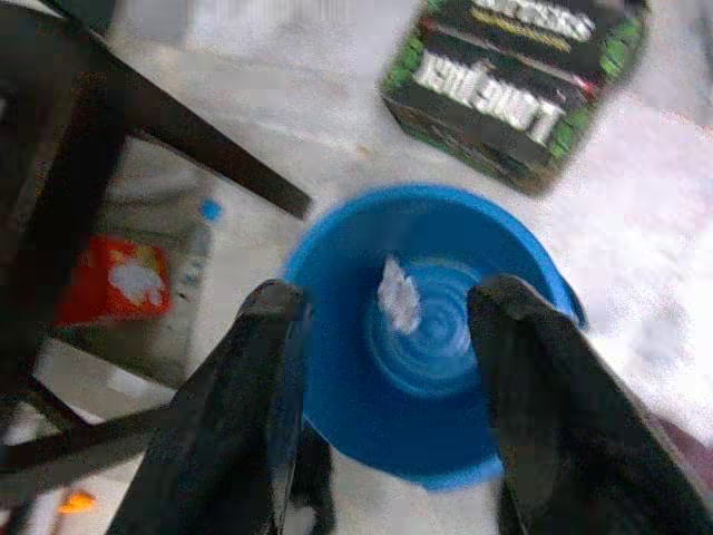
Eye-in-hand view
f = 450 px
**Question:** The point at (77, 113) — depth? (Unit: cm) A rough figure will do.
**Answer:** About 30 centimeters.

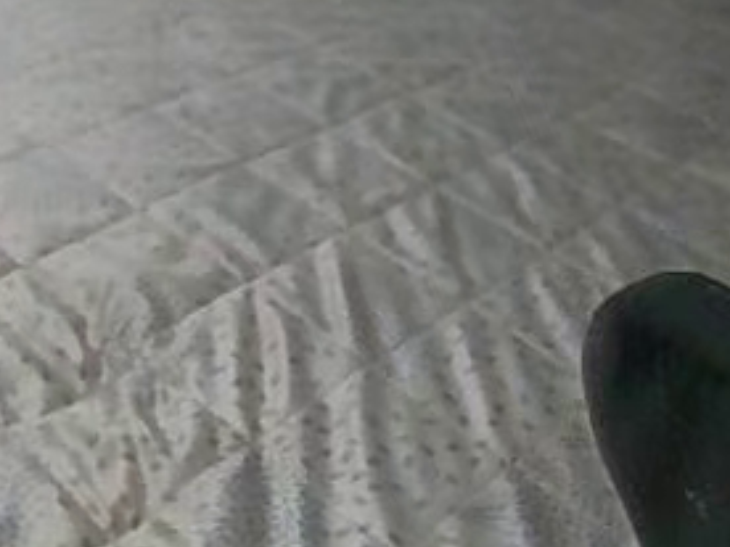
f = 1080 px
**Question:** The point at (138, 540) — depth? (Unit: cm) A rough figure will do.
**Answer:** About 48 centimeters.

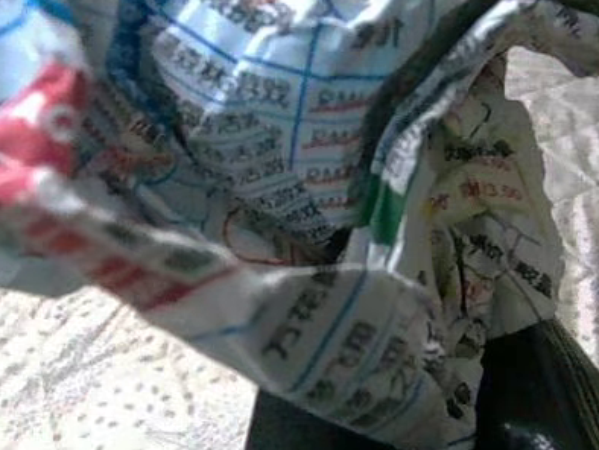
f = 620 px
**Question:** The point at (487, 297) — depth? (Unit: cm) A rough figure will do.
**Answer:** About 7 centimeters.

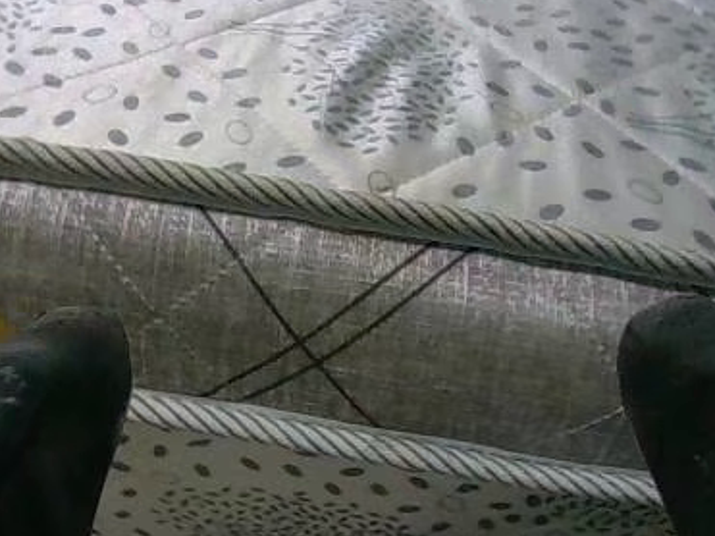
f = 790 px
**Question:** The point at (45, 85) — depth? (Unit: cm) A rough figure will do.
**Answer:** About 25 centimeters.

